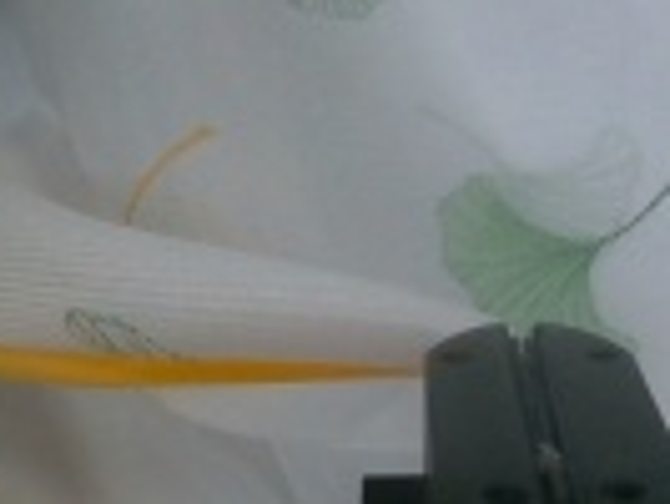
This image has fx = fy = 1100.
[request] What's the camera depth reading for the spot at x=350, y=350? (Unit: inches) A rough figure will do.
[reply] 8 inches
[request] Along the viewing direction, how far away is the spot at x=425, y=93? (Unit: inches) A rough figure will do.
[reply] 11 inches
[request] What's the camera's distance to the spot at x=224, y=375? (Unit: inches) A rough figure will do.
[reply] 8 inches
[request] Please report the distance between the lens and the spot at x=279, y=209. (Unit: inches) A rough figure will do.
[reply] 10 inches
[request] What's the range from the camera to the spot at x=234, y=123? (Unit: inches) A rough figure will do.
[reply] 11 inches
